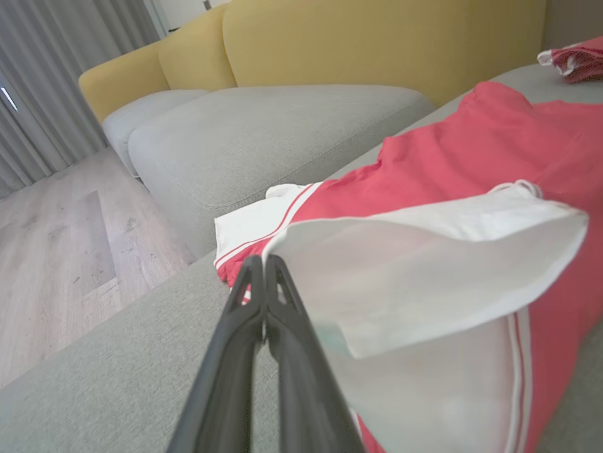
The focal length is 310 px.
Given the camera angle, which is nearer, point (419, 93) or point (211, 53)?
point (419, 93)

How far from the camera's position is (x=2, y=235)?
1693 mm

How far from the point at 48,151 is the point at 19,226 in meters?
1.302

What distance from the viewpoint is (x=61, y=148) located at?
107.18 inches

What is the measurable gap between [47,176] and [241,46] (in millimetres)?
2691

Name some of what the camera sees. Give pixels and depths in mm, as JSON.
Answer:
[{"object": "yellow backrest", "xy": [362, 38], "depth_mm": 790}, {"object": "pale wood floor", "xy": [17, 264], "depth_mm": 1289}]

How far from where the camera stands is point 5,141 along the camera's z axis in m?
2.439

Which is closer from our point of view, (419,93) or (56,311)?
(419,93)

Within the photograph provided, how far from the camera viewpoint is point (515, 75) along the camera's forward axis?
1.756 ft

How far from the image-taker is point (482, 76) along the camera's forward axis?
674 mm

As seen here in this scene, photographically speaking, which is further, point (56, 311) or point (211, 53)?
point (211, 53)

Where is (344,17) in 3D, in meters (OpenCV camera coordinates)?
(0.107, -0.528, 0.802)

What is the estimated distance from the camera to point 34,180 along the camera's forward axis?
265.6cm

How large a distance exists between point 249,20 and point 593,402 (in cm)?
134.2

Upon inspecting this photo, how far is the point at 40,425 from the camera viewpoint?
18.9 centimetres

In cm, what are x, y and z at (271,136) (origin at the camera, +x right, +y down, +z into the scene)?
(-6.1, -17.6, 60.7)

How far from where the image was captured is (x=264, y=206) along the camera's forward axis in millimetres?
345

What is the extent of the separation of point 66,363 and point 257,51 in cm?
124.3
